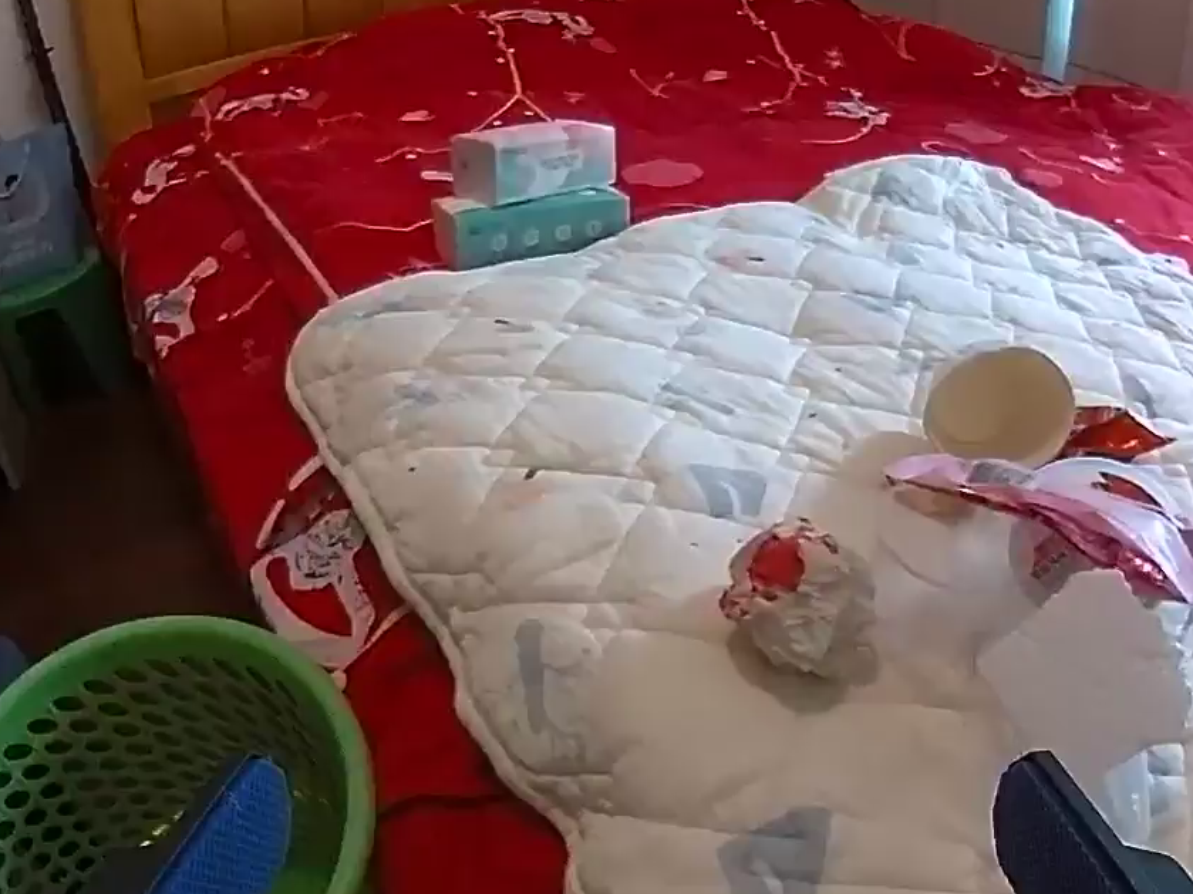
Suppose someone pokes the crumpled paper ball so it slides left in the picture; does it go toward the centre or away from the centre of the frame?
toward the centre
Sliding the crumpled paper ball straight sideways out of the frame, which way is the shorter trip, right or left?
right
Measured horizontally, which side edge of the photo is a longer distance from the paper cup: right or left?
left
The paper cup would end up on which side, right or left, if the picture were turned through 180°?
left
